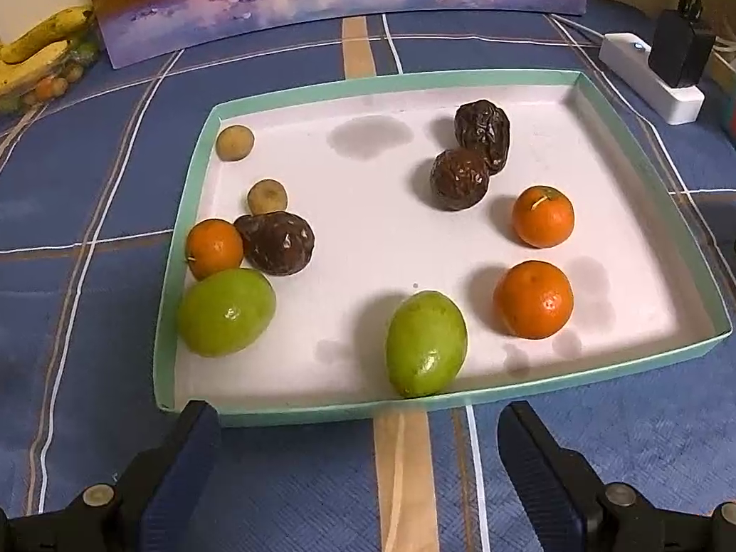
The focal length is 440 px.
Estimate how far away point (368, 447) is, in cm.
18.9
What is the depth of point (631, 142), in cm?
23.9
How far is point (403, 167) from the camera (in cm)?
27.6
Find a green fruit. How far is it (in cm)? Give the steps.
Pixel: (426, 343)
Edges: (386, 344), (467, 344)
Span in pixels = 467 - 386 = 81 px
True span ≈ 3.4 cm
Depth = focal length × true span / span in pixels = 440 × 3.4 / 81 = 18.5 cm
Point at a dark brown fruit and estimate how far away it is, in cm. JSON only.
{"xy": [482, 125], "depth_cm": 25.4}
